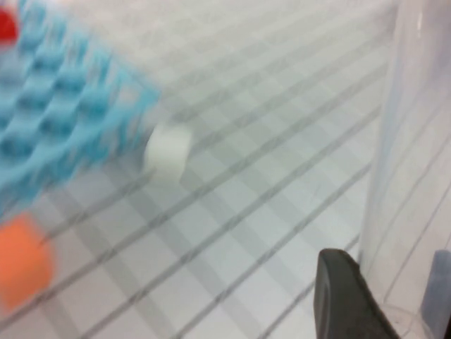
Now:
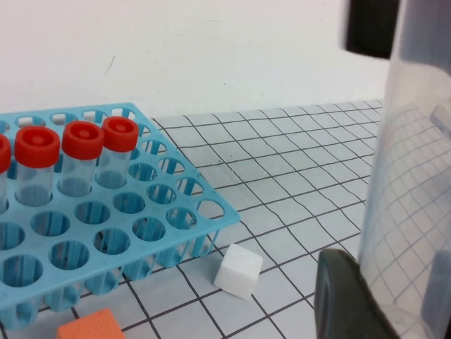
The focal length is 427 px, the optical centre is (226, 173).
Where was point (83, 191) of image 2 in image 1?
out of view
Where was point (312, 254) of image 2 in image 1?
[246, 126]
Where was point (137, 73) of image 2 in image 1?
out of view
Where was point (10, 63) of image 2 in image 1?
out of view
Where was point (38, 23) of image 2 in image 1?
out of view
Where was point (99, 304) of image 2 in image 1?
[23, 212]
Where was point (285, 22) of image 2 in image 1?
out of view
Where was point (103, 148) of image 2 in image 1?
out of view
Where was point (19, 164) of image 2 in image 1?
out of view
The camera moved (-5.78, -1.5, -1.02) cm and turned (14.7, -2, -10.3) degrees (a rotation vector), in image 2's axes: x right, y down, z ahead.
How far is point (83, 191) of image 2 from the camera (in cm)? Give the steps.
Match in image 1: out of view, so can't triangulate
Depth: about 35.3 cm
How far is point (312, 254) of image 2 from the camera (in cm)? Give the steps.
Match in image 1: (246, 126)
Lens distortion: small
Corrected for the turn = (246, 126) rotated by (-14.7, 2, 10.3) degrees = (259, 241)
Disparity in x = 259 - 312 = -53 px
Pixels from centre = 259 - 226 = 33 px
Depth = (focal length * move right - pixels from centre * move ahead) / disparity = (427 * (-5.78) - 33 * (-1.02)) / (-53) = (-2468.06 - (-33.66)) / (-53) = -2434.4 / (-53) = 45.9 cm
